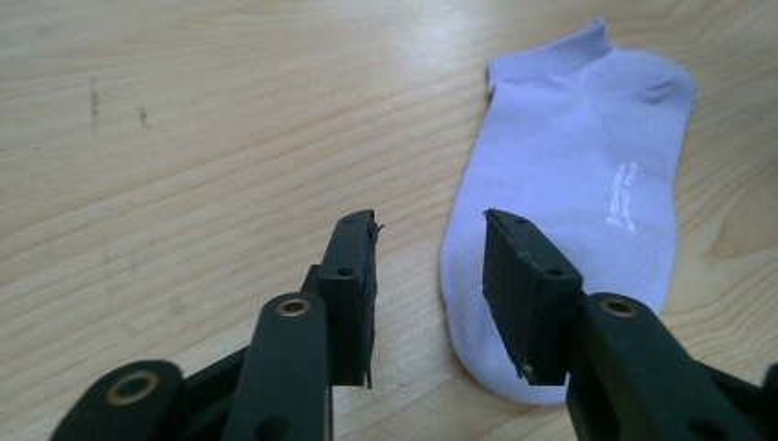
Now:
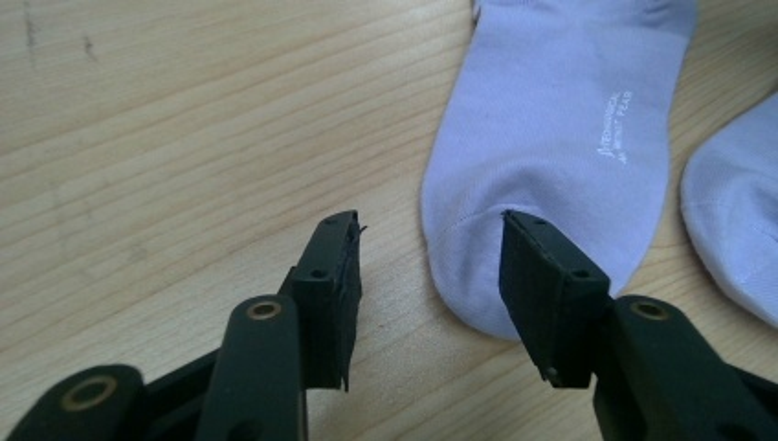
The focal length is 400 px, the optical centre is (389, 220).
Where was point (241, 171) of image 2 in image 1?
[273, 232]
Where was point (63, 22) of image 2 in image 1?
[123, 95]
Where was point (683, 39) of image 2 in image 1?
[683, 114]
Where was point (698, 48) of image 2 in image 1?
[699, 122]
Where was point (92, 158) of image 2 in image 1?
[140, 218]
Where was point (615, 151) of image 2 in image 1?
[624, 220]
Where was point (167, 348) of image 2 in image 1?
hidden
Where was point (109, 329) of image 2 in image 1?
hidden
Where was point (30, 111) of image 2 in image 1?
[89, 173]
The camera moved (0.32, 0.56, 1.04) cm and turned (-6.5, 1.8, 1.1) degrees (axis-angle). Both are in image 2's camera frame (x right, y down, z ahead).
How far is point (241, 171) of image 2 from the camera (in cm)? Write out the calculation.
In image 1: (273, 232)
Lens distortion: small
Without the rotation = (273, 232) rotated by (6.5, -1.8, -1.1) degrees = (259, 189)
Shift in x = 259 − 241 = 18 px
Pixels from centre = 259 − 389 = -130 px
Depth = (focal length × move right − pixels from centre × move ahead) / shift = (400 × 0.32 − (-130) × 1.04) / 18 = (128 − (-135.2)) / 18 = 263.2 / 18 = 14.6 cm
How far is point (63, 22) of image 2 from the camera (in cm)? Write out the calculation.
In image 1: (123, 95)
Lens distortion: small
Without the rotation = (123, 95) rotated by (6.5, -1.8, -1.1) degrees = (89, 45)
Shift in x = 89 − 63 = 26 px
Pixels from centre = 89 − 389 = -300 px
Depth = (focal length × move right − pixels from centre × move ahead) / shift = (400 × 0.32 − (-300) × 1.04) / 26 = (128 − (-312)) / 26 = 440 / 26 = 16.9 cm
